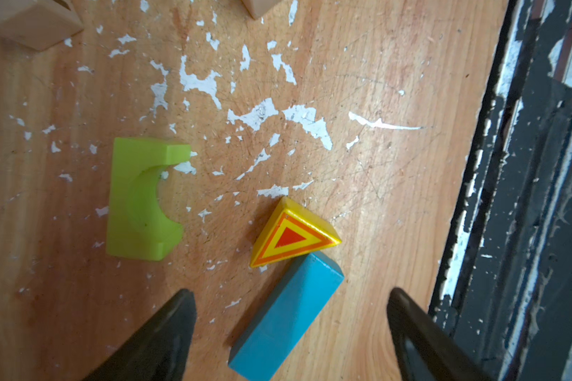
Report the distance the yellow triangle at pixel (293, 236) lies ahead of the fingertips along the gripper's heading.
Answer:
4.0 centimetres from the fingertips.
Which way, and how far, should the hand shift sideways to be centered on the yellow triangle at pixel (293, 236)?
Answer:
Around 0.2 centimetres to the right.
